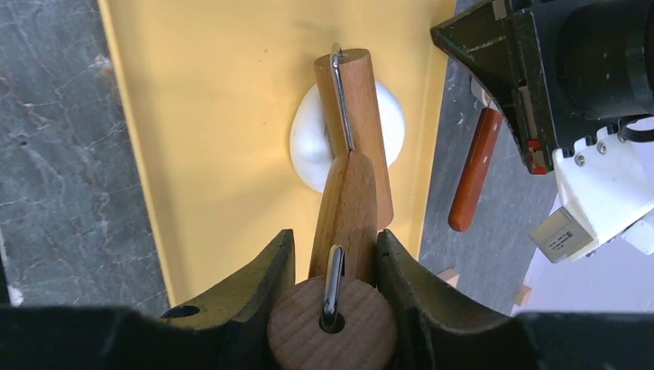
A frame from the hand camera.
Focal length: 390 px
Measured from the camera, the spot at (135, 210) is 193 mm away.
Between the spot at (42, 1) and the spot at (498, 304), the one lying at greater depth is the spot at (498, 304).
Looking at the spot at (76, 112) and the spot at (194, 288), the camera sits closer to the spot at (76, 112).
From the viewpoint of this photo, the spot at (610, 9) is 170 mm away.
